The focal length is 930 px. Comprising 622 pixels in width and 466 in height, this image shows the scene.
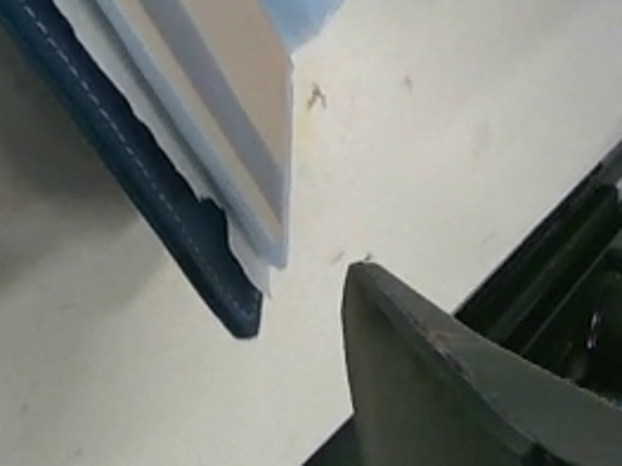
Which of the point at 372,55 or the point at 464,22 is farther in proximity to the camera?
the point at 464,22

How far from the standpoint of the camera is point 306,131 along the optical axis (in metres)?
0.248

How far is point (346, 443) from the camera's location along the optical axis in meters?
0.300

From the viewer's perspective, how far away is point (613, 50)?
41.3cm

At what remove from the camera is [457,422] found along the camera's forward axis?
0.091 meters

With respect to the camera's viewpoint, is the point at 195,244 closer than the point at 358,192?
Yes

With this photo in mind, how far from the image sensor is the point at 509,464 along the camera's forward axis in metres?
0.078

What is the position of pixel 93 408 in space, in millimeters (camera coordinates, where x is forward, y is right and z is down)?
(206, -49, 39)

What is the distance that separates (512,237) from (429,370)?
0.898ft

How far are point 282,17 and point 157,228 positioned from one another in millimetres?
77

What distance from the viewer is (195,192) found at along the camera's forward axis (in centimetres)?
15.7

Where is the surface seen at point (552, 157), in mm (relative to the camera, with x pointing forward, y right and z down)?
(383, 94, -30)

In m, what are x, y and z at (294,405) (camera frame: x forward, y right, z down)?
(0.272, -0.005, 0.049)

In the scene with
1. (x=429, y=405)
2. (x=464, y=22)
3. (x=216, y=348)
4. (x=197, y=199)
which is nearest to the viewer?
(x=429, y=405)

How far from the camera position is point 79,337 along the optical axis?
0.650 ft

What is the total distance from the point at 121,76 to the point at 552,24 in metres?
0.256

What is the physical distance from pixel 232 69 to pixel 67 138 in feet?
0.123

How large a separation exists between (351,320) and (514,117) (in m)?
0.220

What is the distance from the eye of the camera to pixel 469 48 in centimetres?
31.1

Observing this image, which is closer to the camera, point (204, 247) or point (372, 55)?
point (204, 247)

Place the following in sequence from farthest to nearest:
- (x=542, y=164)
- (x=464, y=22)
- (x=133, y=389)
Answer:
(x=542, y=164) > (x=464, y=22) > (x=133, y=389)

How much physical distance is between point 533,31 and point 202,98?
21.8 centimetres

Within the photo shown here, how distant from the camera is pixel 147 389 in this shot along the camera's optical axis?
22.0 centimetres
